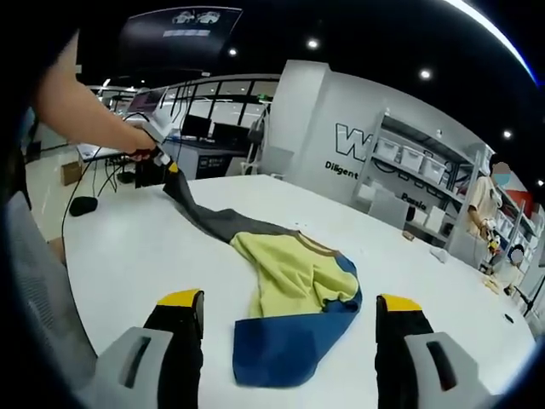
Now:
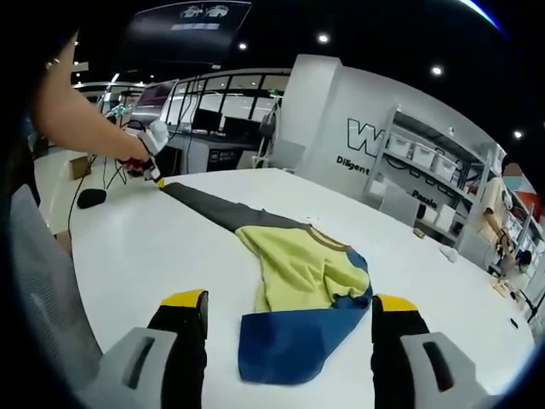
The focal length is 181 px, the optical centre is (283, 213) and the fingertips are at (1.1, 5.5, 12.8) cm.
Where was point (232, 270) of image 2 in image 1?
[226, 277]
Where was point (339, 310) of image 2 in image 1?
[329, 314]
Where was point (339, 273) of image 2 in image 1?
[328, 279]
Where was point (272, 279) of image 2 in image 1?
[266, 285]
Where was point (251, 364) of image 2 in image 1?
[245, 368]
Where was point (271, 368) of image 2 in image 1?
[265, 372]
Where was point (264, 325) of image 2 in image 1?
[257, 330]
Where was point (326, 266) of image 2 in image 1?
[315, 271]
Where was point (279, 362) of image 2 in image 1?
[273, 366]
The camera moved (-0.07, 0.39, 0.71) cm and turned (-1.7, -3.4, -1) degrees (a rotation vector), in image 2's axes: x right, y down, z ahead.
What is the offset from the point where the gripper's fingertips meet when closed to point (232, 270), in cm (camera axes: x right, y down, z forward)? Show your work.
In image 1: (226, 277)
Lens distortion: small
With the camera's turn undone = (226, 277) rotated by (1.7, 3.4, 1) degrees = (237, 269)
Shift in x = 237 - 232 = 5 px, too small to triangulate
Depth: about 27.7 cm
Right of the camera: about -8.3 cm
Down from the camera: about 9.3 cm
From the fingertips = (right, down, depth) - fingertips = (-8.3, 9.3, 27.7) - (1.1, 5.5, 12.8) = (-9.4, 3.8, 14.9) cm
Between the fingers? no
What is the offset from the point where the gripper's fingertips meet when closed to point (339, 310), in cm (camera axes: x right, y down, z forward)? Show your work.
In image 1: (329, 314)
Lens distortion: too large to triangulate
Depth: about 20.7 cm
Right of the camera: about 7.4 cm
Down from the camera: about 12.9 cm
From the fingertips = (right, down, depth) - fingertips = (7.4, 12.9, 20.7) - (1.1, 5.5, 12.8) = (6.3, 7.4, 7.9) cm
Between the fingers? no
